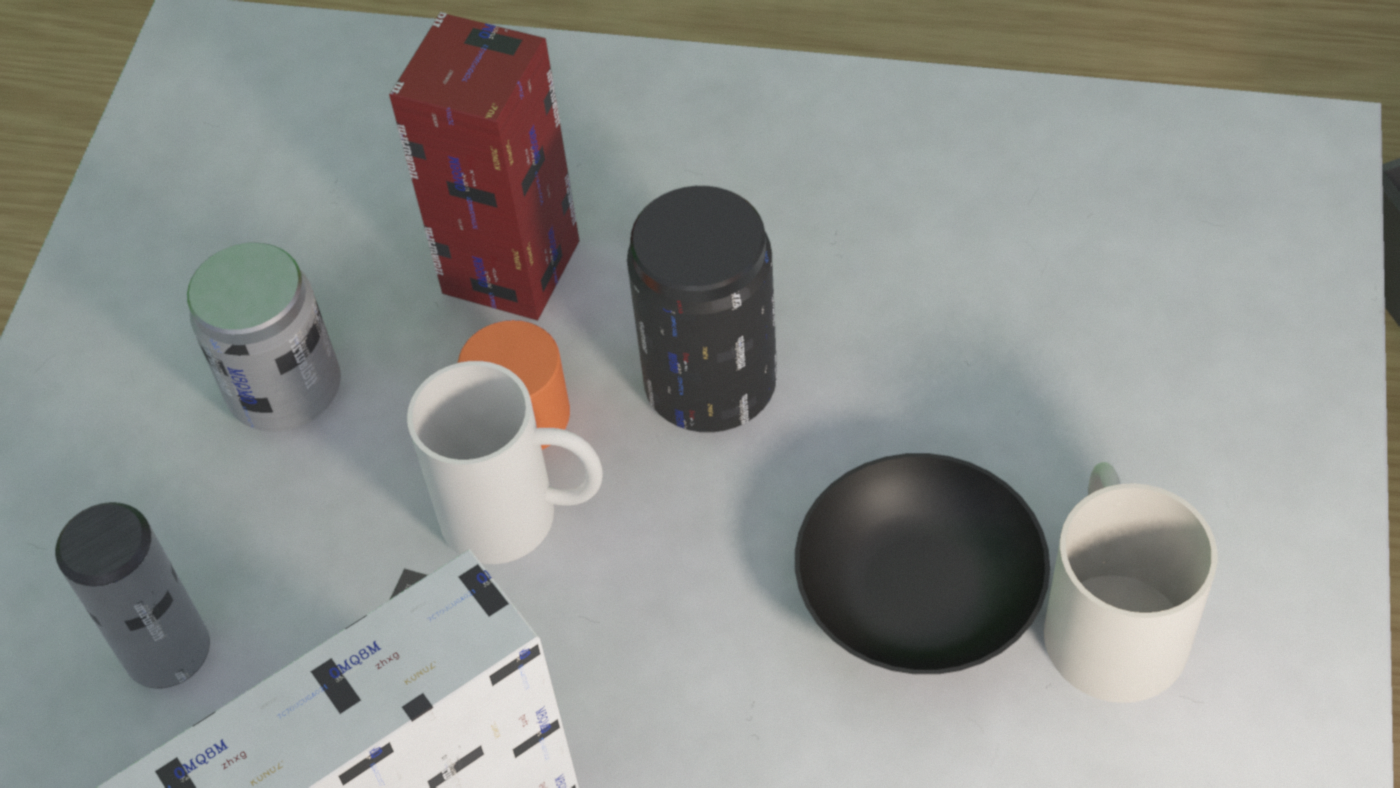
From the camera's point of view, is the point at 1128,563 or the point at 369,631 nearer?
the point at 369,631

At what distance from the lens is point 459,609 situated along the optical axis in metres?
0.849

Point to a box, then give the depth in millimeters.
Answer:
[488,163], 1205 millimeters

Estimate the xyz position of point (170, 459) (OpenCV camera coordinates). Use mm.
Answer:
(-341, 42, 1283)

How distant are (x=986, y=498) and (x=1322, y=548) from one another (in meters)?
0.204

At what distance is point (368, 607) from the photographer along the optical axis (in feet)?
3.982

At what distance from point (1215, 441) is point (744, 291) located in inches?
12.62

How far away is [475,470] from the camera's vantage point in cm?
113.8

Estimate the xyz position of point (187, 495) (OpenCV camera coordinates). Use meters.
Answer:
(-0.326, 0.065, 1.267)

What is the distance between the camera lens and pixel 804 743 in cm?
114.7

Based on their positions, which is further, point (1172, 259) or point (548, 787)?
point (1172, 259)

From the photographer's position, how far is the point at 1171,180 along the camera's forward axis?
136.8cm

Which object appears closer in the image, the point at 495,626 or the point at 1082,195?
the point at 495,626

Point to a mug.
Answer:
(502, 483)

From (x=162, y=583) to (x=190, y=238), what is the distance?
348 millimetres

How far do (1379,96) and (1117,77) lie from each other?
0.981 feet

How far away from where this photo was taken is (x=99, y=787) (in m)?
0.811

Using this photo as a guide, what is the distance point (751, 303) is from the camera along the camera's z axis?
3.850ft

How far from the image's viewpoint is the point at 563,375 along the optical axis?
4.119 ft
